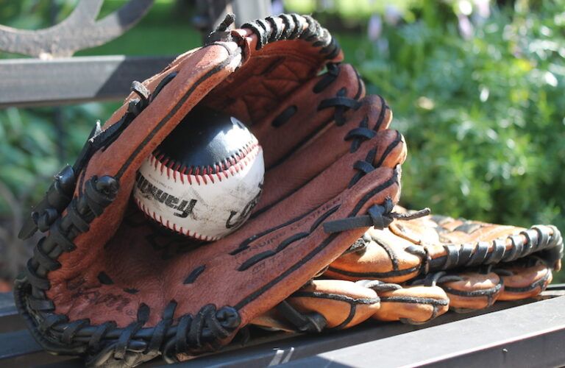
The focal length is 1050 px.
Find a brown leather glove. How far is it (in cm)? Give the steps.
Pixel: (422, 272)
Edge pixels: (254, 321), (561, 243)
Size in the image = √((561 − 254)² + (321 − 243)²) = 317 px
Physical size ≈ 18.9 cm
Distance from the camera = focal length × physical size / size in the image = 1050 × 18.9 / 317 = 62.6 cm
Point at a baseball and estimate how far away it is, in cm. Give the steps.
Pixel: (202, 176)
Edge pixels: (158, 221), (246, 127)
Size in the image = √((246 − 158)² + (221 − 127)²) = 129 px
Physical size ≈ 7.4 cm
Distance from the camera = focal length × physical size / size in the image = 1050 × 7.4 / 129 = 60.2 cm
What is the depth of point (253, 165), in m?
0.616
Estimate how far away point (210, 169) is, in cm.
59.5
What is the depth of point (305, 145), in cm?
69.4
